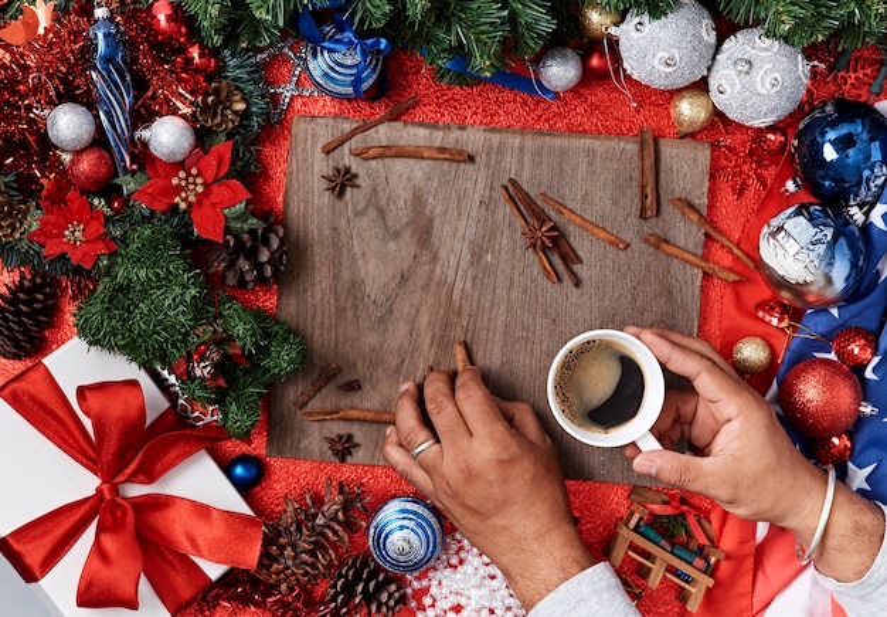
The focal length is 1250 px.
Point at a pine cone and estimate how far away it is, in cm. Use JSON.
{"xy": [309, 538], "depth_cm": 90.7}
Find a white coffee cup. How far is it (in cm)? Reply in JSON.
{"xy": [604, 378], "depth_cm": 85.0}
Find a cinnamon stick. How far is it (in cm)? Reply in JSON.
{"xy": [413, 153], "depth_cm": 90.9}
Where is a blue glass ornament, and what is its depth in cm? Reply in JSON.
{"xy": [112, 87], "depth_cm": 85.6}
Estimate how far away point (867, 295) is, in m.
0.90
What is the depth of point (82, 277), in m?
0.89
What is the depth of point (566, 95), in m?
0.93
